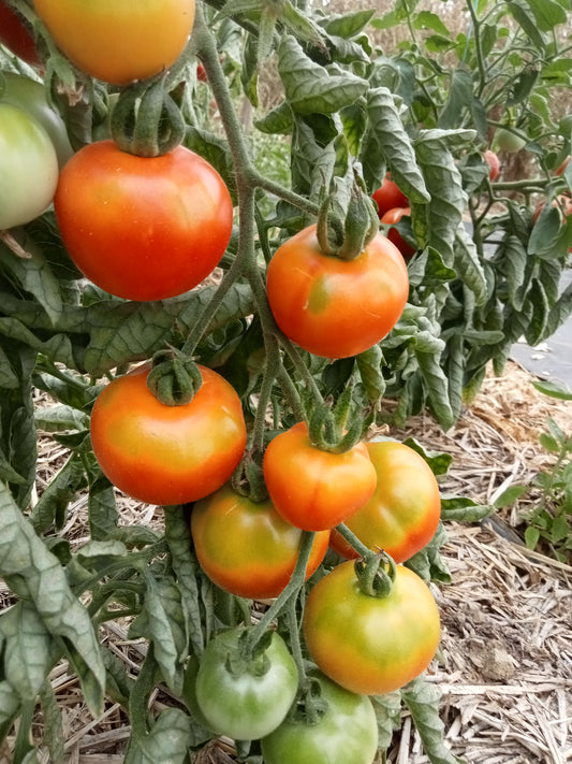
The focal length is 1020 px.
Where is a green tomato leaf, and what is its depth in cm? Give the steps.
Position in the image: (395, 145)
Edges: (372, 89), (420, 203)
Size in the image = sqrt((420 - 372)**2 + (203 - 89)**2) = 124 px
Physical size ~ 5.7 cm
Distance from the camera = focal length * physical size / size in the image = 1020 * 5.7 / 124 = 46.9 cm
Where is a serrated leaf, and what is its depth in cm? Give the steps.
Position in the image: (186, 575)
Edges: (173, 507), (199, 654)
Size in the image = sqrt((199 - 173)**2 + (654 - 507)**2) = 149 px
Physical size ~ 6.7 cm
Distance from the camera = focal length * physical size / size in the image = 1020 * 6.7 / 149 = 45.9 cm
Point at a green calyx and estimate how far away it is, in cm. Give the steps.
Position in the image: (347, 224)
Edges: (332, 256), (362, 181)
Size in the image = sqrt((362 - 332)**2 + (256 - 181)**2) = 81 px
Physical size ~ 3.2 cm
Distance from the camera = focal length * physical size / size in the image = 1020 * 3.2 / 81 = 40.3 cm
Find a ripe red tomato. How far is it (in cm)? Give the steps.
Position in the image: (142, 218)
Edges: (56, 197), (228, 242)
Size in the image = sqrt((228 - 56)**2 + (242 - 197)**2) = 178 px
Physical size ~ 6.5 cm
Distance from the camera = focal length * physical size / size in the image = 1020 * 6.5 / 178 = 37.2 cm
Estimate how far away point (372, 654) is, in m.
0.442
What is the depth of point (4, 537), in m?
0.384
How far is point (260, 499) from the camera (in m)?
0.438
